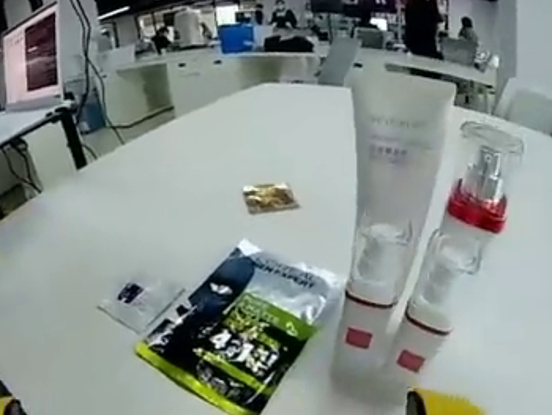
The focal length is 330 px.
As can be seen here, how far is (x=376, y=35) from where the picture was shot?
3.739 m

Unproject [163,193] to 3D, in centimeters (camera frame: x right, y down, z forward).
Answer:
(-16.4, -2.3, 47.1)

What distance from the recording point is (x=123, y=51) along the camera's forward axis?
3215 mm

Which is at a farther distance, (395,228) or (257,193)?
(257,193)

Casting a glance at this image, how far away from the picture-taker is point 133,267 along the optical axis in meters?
0.326

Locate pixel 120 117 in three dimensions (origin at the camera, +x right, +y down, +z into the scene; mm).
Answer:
(-1708, -1078, 3419)

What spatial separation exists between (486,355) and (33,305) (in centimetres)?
43.8

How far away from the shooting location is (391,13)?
13.818 ft

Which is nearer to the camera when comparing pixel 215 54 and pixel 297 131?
pixel 297 131

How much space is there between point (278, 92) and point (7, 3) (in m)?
4.910

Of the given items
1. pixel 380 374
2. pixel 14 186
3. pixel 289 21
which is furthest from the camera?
pixel 289 21

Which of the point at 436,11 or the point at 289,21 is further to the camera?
the point at 289,21

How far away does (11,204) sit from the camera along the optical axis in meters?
1.984

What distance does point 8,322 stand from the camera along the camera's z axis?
24.8 cm

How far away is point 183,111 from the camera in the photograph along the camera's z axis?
301.2cm

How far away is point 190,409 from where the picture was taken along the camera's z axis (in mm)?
191

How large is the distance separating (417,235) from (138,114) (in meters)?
3.916

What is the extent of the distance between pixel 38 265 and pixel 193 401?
279 mm

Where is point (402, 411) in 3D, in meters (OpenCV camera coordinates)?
(0.095, 0.133, 0.187)

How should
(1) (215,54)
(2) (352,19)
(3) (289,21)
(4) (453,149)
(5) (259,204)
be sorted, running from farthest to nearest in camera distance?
(3) (289,21) > (2) (352,19) > (1) (215,54) > (4) (453,149) > (5) (259,204)

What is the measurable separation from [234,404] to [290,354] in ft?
0.188

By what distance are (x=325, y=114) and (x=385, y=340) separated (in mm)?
695

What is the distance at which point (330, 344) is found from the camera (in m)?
0.241
